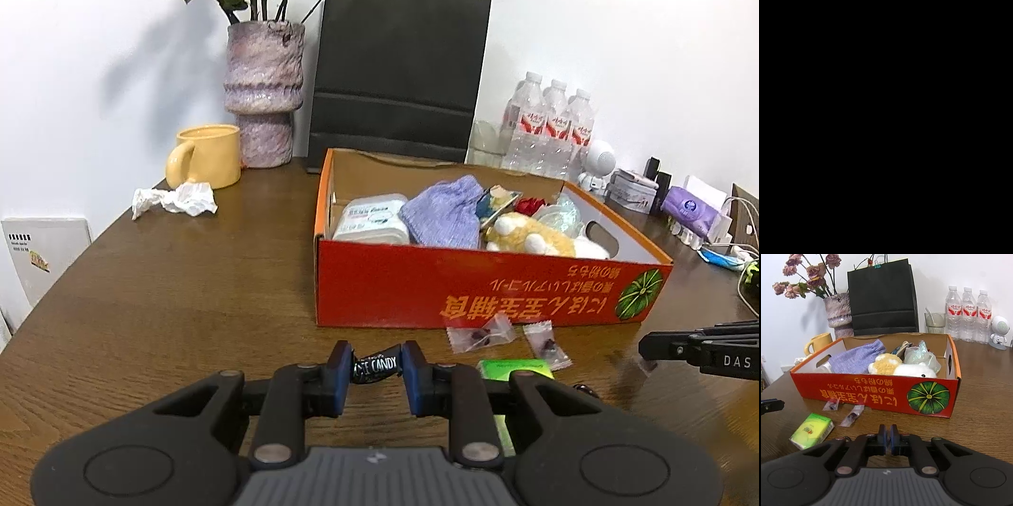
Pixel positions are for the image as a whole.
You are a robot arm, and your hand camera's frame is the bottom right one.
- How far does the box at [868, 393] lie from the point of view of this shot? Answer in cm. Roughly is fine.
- ~22 cm
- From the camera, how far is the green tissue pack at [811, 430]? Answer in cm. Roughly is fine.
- ~19 cm
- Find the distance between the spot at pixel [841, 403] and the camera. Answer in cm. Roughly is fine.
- ~26 cm
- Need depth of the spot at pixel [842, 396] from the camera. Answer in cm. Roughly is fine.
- ~25 cm
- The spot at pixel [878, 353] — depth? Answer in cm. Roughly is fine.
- ~35 cm
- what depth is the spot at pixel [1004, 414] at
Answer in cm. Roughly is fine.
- ~18 cm
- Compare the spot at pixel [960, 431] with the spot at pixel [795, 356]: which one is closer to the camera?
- the spot at pixel [960, 431]
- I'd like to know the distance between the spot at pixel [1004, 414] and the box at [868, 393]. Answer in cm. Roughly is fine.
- ~24 cm
